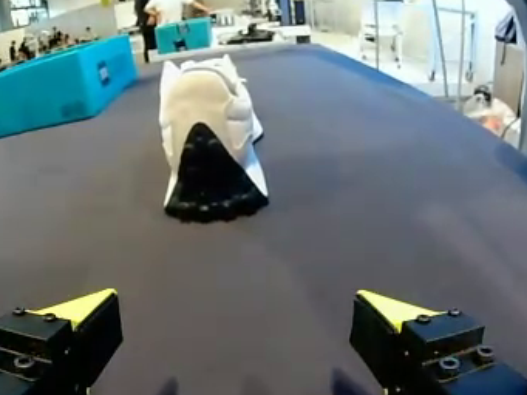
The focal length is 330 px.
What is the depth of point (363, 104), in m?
0.498
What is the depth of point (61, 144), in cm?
49.4
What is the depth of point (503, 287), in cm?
16.1
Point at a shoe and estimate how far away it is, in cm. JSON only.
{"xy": [207, 119], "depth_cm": 24.8}
